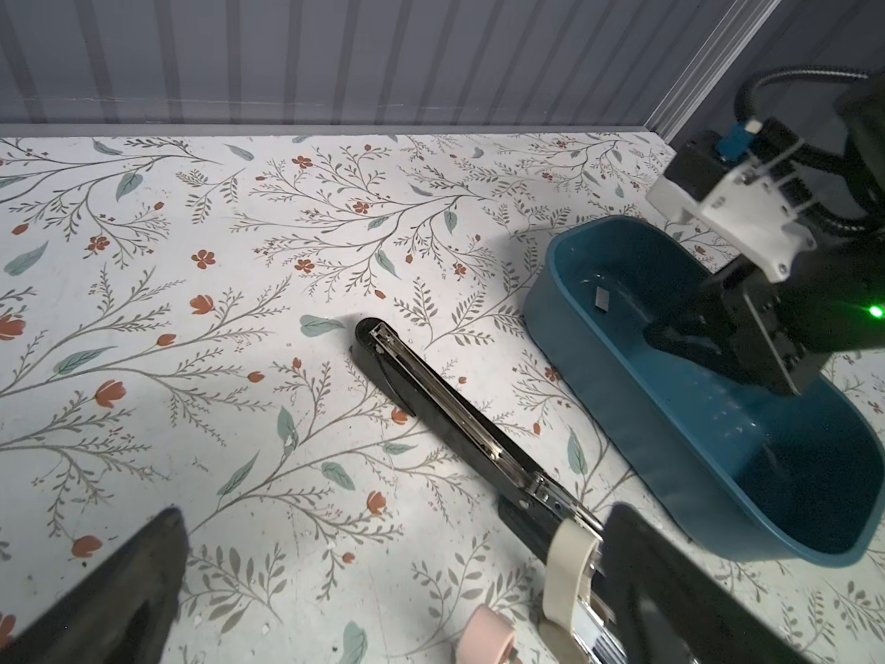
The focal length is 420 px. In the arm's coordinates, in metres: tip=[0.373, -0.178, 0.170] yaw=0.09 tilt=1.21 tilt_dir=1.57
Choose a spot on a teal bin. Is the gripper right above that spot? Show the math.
Teal bin: at (764, 470)
Where the gripper would land: (316, 621)
Error right in the picture ≈ 0.343 m
Error up in the picture ≈ 0.096 m
Picture right, in the arm's axes = (cos(yaw), sin(yaw)) = (cos(0.09), sin(0.09)) = (0.996, 0.090)
Picture up, in the arm's axes = (-sin(yaw), cos(yaw)) = (-0.090, 0.996)
Move = error right × picture right + error up × picture up = 0.343 × (0.996, 0.090) + 0.096 × (-0.090, 0.996) = (0.333, 0.126) m
Goal = tip + move = (0.373, -0.178) + (0.333, 0.126) = (0.706, -0.052) m
Distance to move = √(0.333² + 0.126²) = 0.356 m
Lined up (within 0.02 m)? 0.356 ≥ 0.02, so no
